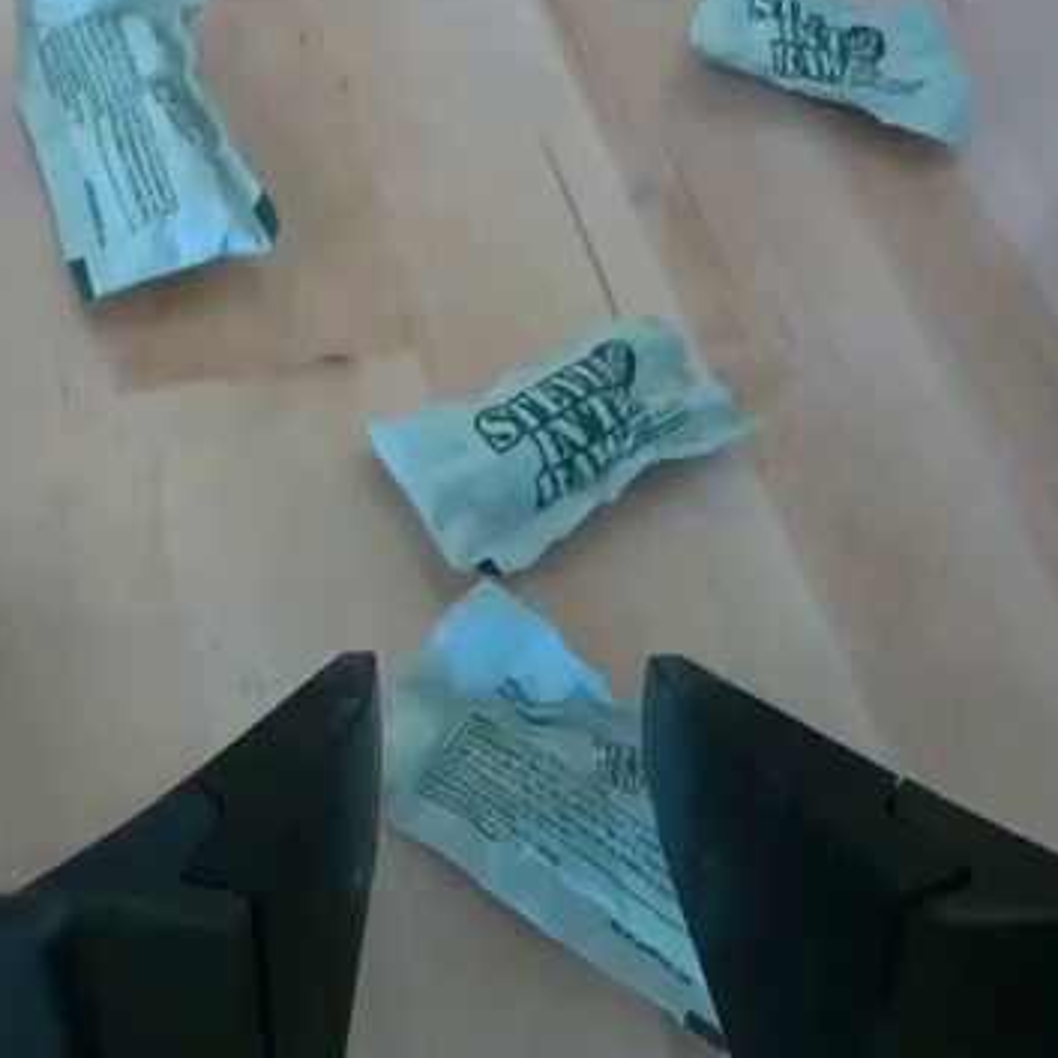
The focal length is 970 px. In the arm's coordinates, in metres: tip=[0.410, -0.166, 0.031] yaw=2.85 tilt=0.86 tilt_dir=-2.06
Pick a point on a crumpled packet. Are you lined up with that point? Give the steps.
Crumpled packet: at (517, 765)
Spot straight below the gripper: (492, 722)
Offset right in the image ≈ 0.003 m
Offset up in the image ≈ -0.005 m
Image right, in the arm's axes = (cos(yaw), sin(yaw)) = (cos(2.85), sin(2.85)) = (-0.958, 0.287)
Image up, in the arm's axes = (-sin(yaw), cos(yaw)) = (-0.287, -0.958)
Move = offset right × image right + offset up × image up = 0.003 × (-0.958, 0.287) + (-0.005) × (-0.287, -0.958) = (-0.001, 0.006) m
New position = tip + move = (0.410, -0.166) + (-0.001, 0.006) = (0.409, -0.160) m
Length of the move = √((-0.001)² + 0.006²) = 0.006 m
Lined up (within 0.02 m)? 0.006 < 0.02, so yes
